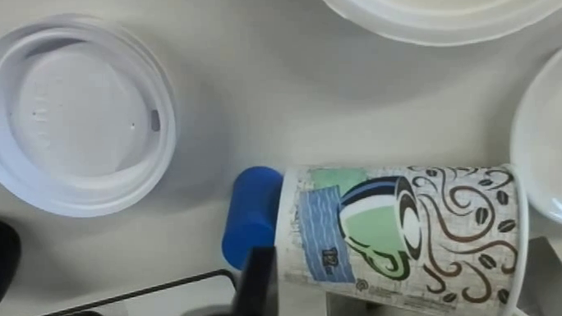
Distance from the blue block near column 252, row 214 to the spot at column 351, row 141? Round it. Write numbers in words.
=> eight centimetres
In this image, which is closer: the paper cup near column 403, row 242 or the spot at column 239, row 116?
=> the paper cup near column 403, row 242
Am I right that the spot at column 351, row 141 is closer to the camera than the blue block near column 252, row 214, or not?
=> no
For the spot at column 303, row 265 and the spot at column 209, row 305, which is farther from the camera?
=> the spot at column 209, row 305
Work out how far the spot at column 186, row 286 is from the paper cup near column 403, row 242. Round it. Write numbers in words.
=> sixteen centimetres
